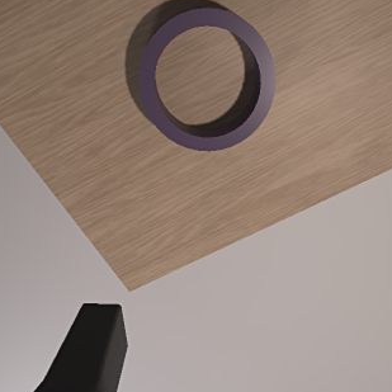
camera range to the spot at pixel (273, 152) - 38 centimeters.
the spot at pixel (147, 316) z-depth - 45 centimeters.
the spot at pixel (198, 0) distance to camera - 34 centimeters.
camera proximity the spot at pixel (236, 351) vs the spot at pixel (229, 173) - The spot at pixel (229, 173).
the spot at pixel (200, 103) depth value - 37 centimeters.
